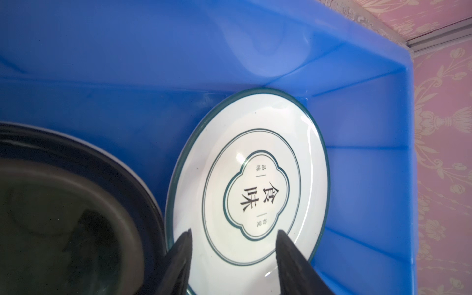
1. How much left-right adjustment before the fingers are lined up with the white black-ringed plate at (x=255, y=179)?
2.1 centimetres to the right, approximately.
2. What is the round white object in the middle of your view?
A plate
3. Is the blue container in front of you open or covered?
The blue container is open.
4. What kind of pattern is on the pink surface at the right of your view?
Floral
